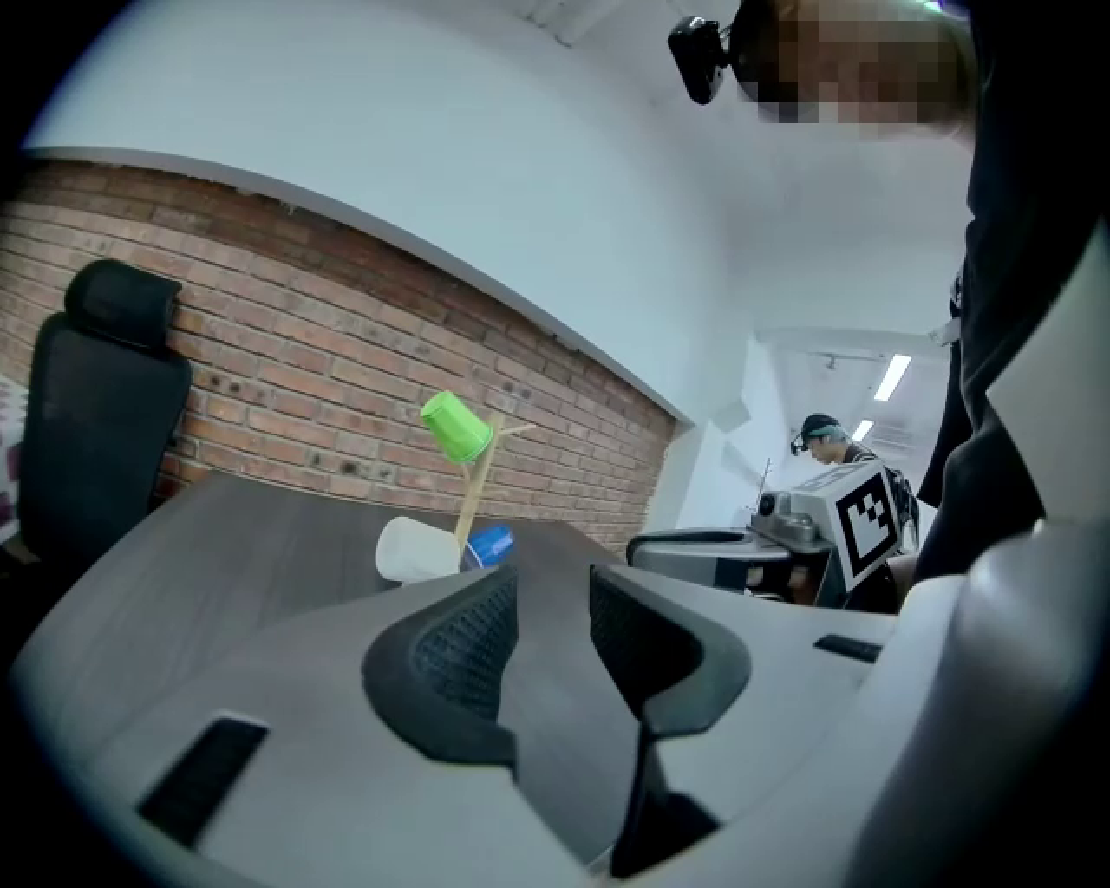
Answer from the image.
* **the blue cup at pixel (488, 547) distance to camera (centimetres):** 40.6
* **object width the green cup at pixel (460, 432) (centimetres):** 5.5
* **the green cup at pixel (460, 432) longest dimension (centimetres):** 9.2
